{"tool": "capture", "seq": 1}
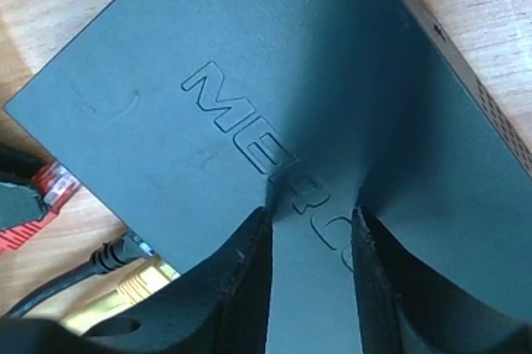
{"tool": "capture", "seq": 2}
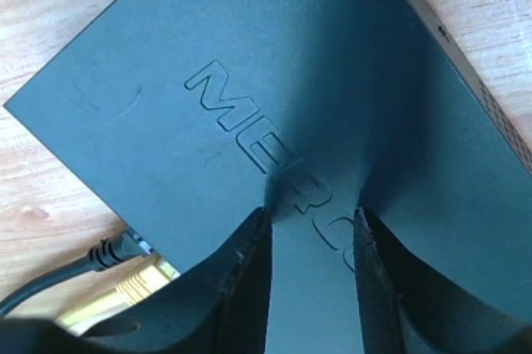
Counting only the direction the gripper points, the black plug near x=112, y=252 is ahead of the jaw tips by 1.1cm.
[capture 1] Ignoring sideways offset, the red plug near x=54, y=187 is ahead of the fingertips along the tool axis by 2.4cm.
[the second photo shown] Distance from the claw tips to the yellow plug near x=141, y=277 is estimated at 6.8cm.
